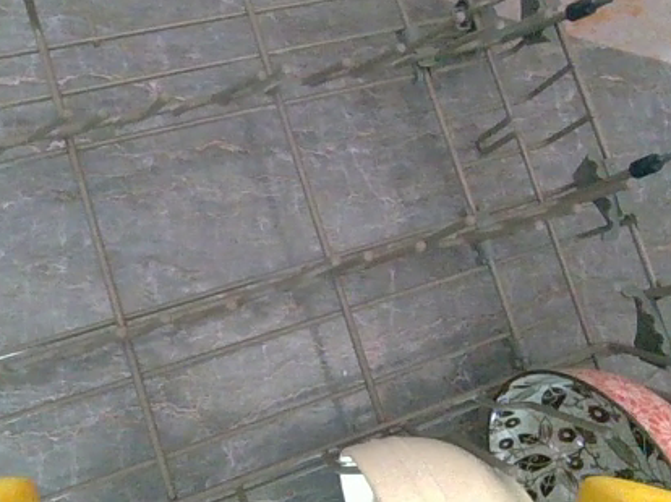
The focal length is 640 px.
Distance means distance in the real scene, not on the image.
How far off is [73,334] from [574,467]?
0.271 metres

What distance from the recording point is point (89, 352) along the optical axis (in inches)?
12.69

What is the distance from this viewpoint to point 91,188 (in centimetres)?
34.0

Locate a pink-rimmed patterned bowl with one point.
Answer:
(624, 429)

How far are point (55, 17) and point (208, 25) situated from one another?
0.282 ft

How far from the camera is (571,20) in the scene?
31.9 cm

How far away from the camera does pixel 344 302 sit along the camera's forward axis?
363mm

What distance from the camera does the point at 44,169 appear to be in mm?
336

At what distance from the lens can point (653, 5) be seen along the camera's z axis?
1.380 feet

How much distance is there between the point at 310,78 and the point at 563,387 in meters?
0.227

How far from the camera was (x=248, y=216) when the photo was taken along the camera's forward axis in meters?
0.361

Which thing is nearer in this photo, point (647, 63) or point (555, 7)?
point (555, 7)

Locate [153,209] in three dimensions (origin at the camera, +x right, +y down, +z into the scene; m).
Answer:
(-0.101, -0.023, 0.347)

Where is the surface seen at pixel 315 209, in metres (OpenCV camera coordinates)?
(-0.012, -0.024, 0.368)

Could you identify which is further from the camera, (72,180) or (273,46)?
(273,46)

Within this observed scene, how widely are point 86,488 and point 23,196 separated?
0.509 ft

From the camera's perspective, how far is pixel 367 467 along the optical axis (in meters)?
0.241

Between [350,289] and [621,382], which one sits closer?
[621,382]
